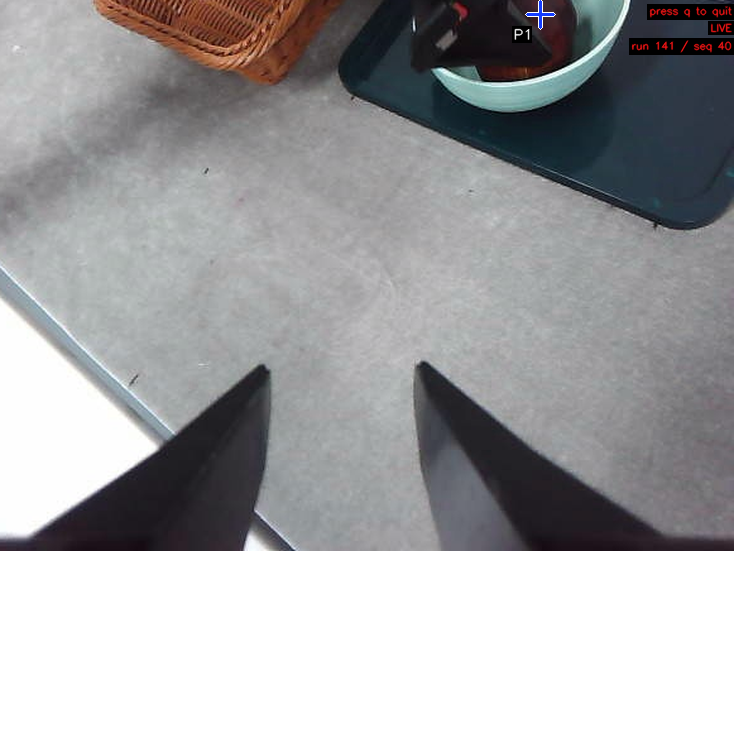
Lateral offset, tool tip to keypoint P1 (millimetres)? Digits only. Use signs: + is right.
110

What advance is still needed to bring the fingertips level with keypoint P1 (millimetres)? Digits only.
237

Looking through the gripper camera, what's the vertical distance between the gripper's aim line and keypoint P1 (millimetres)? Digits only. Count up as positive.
77

